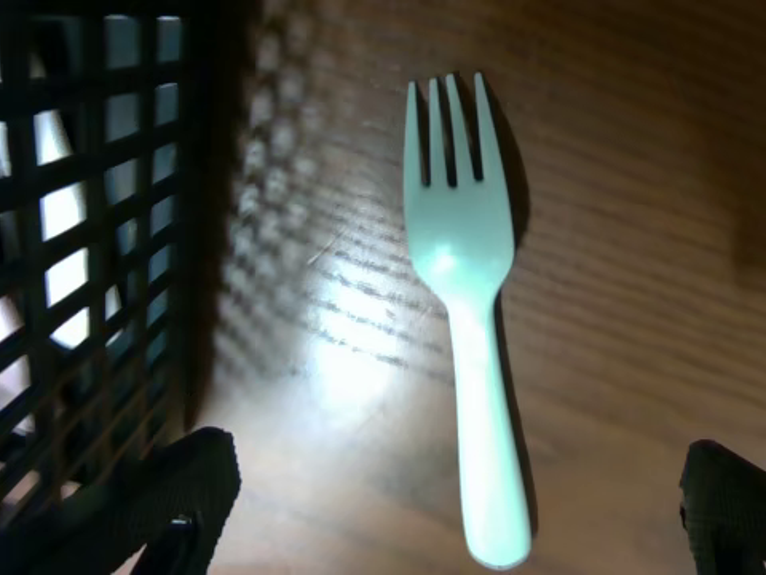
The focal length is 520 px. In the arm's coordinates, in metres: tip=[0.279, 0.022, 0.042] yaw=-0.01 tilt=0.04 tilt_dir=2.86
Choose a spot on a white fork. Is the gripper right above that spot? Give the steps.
White fork: at (457, 216)
Spot straight below the gripper: (463, 334)
Gap right in the image ≈ -0.001 m
Gap up in the image ≈ 0.036 m
Image right, in the arm's axes = (cos(yaw), sin(yaw)) = (cos(-0.01), sin(-0.01)) = (1.000, -0.010)
Image up, in the arm's axes = (-sin(yaw), cos(yaw)) = (0.010, 1.000)
Move = gap right * image right + gap up * image up = -0.001 * (1.000, -0.010) + 0.036 * (0.010, 1.000) = (-0.001, 0.036) m
New position = tip + move = (0.279, 0.022) + (-0.001, 0.036) = (0.278, 0.058) m
Length of the move = sqrt((-0.001)^2 + 0.036^2) = 0.036 m
Lined up (within 0.02 m)? 0.036 >= 0.02, so no
